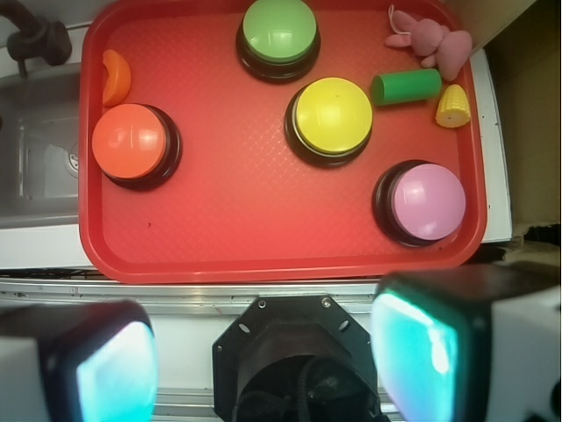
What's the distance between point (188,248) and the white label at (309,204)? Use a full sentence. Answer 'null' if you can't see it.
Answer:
null
Where in the image can you see the red tray? Answer 'null' if you can't see it.
Answer:
(246,221)
Let me know the depth of the small dark-green cylinder at (405,87). Use a full sentence. Answer 'null' if you can't see it.
Answer:
The distance between the camera and the small dark-green cylinder at (405,87) comes out to 276 mm.
Where in the image can you see a green button? Answer 'null' if you can't see it.
Answer:
(278,32)
